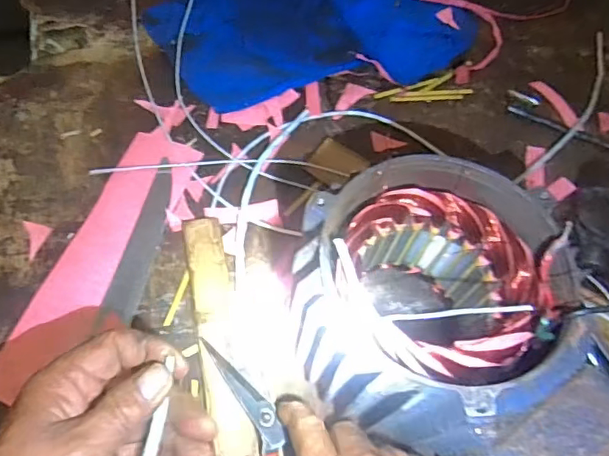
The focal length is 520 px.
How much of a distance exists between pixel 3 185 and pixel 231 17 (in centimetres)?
30.8

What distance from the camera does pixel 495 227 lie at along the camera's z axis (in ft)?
1.124

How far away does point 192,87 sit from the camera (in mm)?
543

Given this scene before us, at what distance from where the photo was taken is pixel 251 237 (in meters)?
0.483

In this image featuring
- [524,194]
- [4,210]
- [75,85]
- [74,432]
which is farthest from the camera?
[75,85]

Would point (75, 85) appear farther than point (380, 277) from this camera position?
Yes

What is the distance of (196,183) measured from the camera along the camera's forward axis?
0.497 meters

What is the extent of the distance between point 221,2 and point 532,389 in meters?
0.493

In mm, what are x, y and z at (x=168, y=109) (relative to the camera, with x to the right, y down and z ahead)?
(-143, -124, 526)

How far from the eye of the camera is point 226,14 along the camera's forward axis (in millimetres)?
573

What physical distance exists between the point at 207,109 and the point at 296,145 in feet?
0.333

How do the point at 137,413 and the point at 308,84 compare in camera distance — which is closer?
the point at 137,413

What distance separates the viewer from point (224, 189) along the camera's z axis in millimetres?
495

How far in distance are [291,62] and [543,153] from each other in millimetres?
264

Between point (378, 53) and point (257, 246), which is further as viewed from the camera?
point (378, 53)

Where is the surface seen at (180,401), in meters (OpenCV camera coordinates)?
(-0.073, 0.100, 0.311)

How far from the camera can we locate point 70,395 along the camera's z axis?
0.924 ft

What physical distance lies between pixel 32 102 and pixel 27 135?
0.044 meters

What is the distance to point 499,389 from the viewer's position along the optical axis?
0.944 ft

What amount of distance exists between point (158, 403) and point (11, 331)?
203mm

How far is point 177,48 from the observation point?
548 millimetres

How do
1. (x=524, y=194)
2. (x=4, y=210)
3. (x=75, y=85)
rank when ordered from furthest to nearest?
(x=75, y=85)
(x=4, y=210)
(x=524, y=194)

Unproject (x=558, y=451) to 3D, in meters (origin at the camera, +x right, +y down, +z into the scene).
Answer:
(0.128, 0.113, 0.311)
